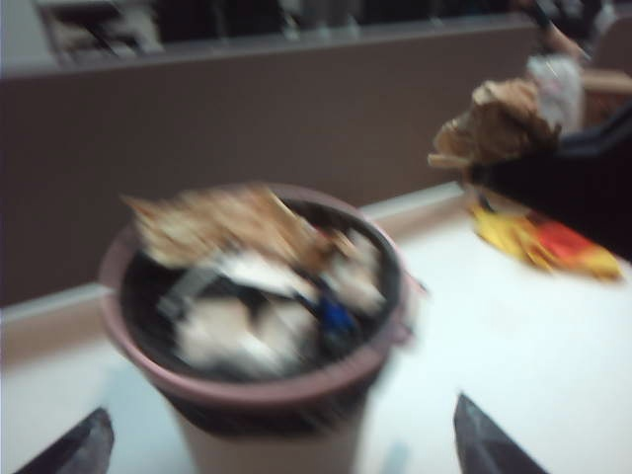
Estimate how far the crumpled tan paper wad at <498, 118> sits to the left or right of the gripper tips. Answer in centimetres. Answer: right by 8.7 centimetres
Question for the scene: gripper goes 7.7 centimetres ahead in its facing direction — is the crumpled tan paper wad at <498, 118> still beyond it? Reply YES or NO. Answer: YES
up or down in the picture so the gripper points at the crumpled tan paper wad at <498, 118> Answer: up
